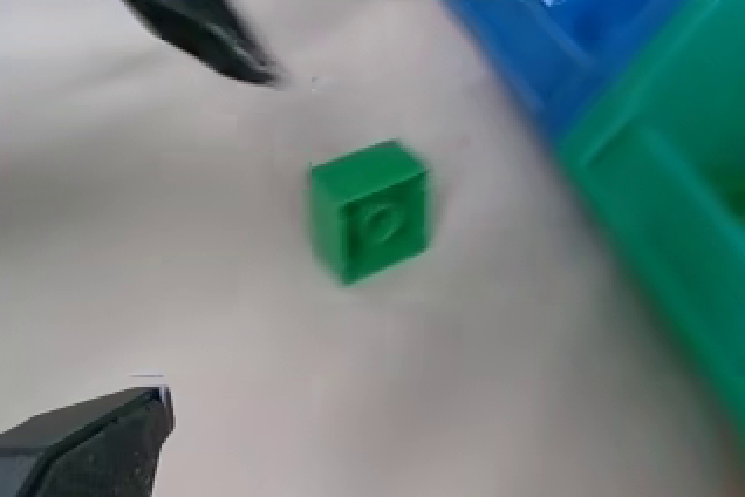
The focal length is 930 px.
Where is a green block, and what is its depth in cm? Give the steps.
Location: (371, 209)
Endpoints: (351, 153), (389, 266)
Span in the image = sqrt((389 - 351)^2 + (266 - 153)^2) = 119 px
True span ≈ 3.7 cm
Depth = focal length * true span / span in the image = 930 * 3.7 / 119 = 28.9 cm
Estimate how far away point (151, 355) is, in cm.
27.0
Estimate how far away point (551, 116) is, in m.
0.295
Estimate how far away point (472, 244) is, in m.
0.305
